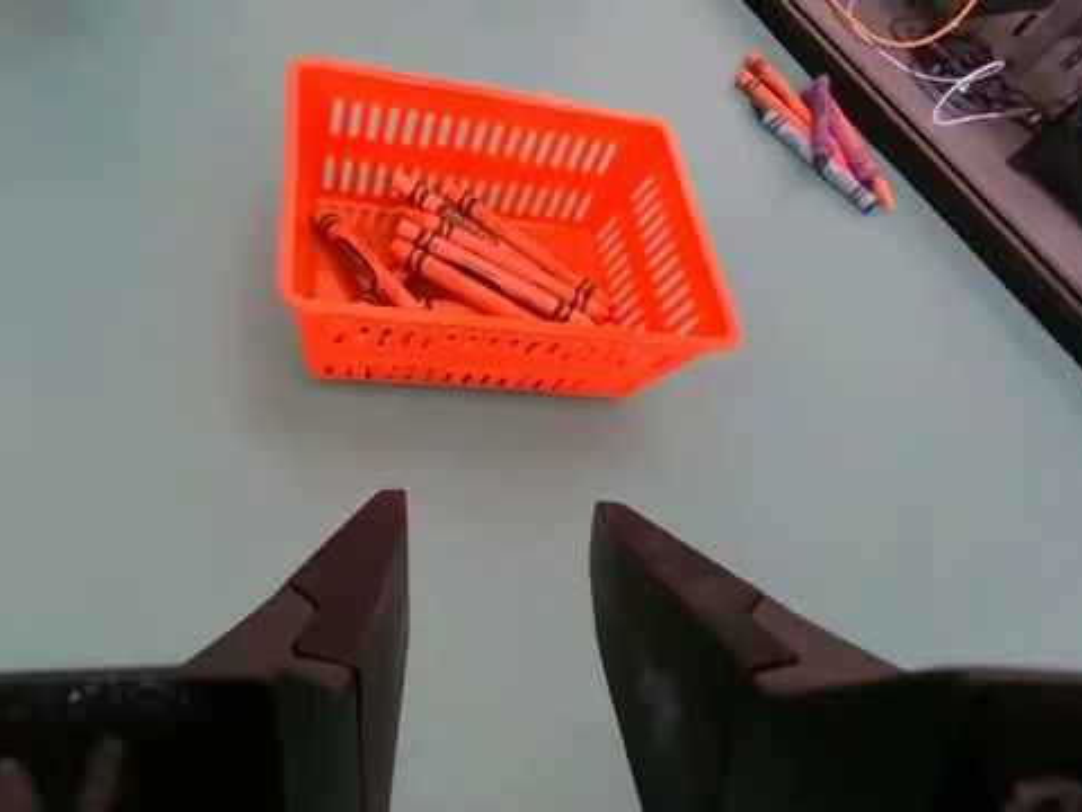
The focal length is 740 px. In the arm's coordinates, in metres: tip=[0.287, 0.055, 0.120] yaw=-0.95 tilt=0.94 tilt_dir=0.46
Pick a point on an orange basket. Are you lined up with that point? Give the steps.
Orange basket: at (571, 168)
Where the gripper would land, going straight down: (381, 696)
Error right in the picture ~ 0.065 m
Error up in the picture ~ 0.202 m
Picture right, in the arm's axes = (cos(yaw), sin(yaw)) = (cos(-0.95), sin(-0.95)) = (0.582, -0.813)
Picture up, in the arm's axes = (-sin(yaw), cos(yaw)) = (0.813, 0.582)
Move = error right * picture right + error up * picture up = 0.065 * (0.582, -0.813) + 0.202 * (0.813, 0.582) = (0.202, 0.065) m
Target = tip + move = (0.287, 0.055) + (0.202, 0.065) = (0.489, 0.120) m
Length of the move = sqrt(0.202**2 + 0.065**2) = 0.212 m
Lined up (within 0.02 m)? 0.212 >= 0.02, so no
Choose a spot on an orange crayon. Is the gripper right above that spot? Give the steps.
Orange crayon: at (456, 256)
Where the gripper would land, going straight down: (381, 696)
Error right in the picture ~ 0.018 m
Error up in the picture ~ 0.154 m
Picture right, in the arm's axes = (cos(yaw), sin(yaw)) = (cos(-0.95), sin(-0.95)) = (0.582, -0.813)
Picture up, in the arm's axes = (-sin(yaw), cos(yaw)) = (0.813, 0.582)
Move = error right * picture right + error up * picture up = 0.018 * (0.582, -0.813) + 0.154 * (0.813, 0.582) = (0.136, 0.075) m
Target = tip + move = (0.287, 0.055) + (0.136, 0.075) = (0.423, 0.130) m
Length of the move = sqrt(0.136**2 + 0.075**2) = 0.155 m
Lined up (within 0.02 m)? 0.155 >= 0.02, so no
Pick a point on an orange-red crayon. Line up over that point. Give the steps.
Orange-red crayon: at (370, 274)
Where the gripper would land, going straight down: (381, 696)
Error right in the picture ~ -0.012 m
Error up in the picture ~ 0.143 m
Picture right, in the arm's axes = (cos(yaw), sin(yaw)) = (cos(-0.95), sin(-0.95)) = (0.582, -0.813)
Picture up, in the arm's axes = (-sin(yaw), cos(yaw)) = (0.813, 0.582)
Move = error right * picture right + error up * picture up = -0.012 * (0.582, -0.813) + 0.143 * (0.813, 0.582) = (0.109, 0.093) m
Target = tip + move = (0.287, 0.055) + (0.109, 0.093) = (0.396, 0.148) m
Length of the move = sqrt(0.109**2 + 0.093**2) = 0.143 m
Lined up already (within 0.02 m)? 0.143 >= 0.02, so no
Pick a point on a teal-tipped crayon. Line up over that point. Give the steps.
Teal-tipped crayon: at (772, 120)
Where the gripper would land, going straight down: (381, 696)
Error right in the picture ~ 0.206 m
Error up in the picture ~ 0.310 m
Picture right, in the arm's axes = (cos(yaw), sin(yaw)) = (cos(-0.95), sin(-0.95)) = (0.582, -0.813)
Picture up, in the arm's axes = (-sin(yaw), cos(yaw)) = (0.813, 0.582)
Move = error right * picture right + error up * picture up = 0.206 * (0.582, -0.813) + 0.310 * (0.813, 0.582) = (0.372, 0.013) m
Target = tip + move = (0.287, 0.055) + (0.372, 0.013) = (0.659, 0.068) m
Length of the move = sqrt(0.372**2 + 0.013**2) = 0.372 m
Lined up already (within 0.02 m)? 0.372 >= 0.02, so no
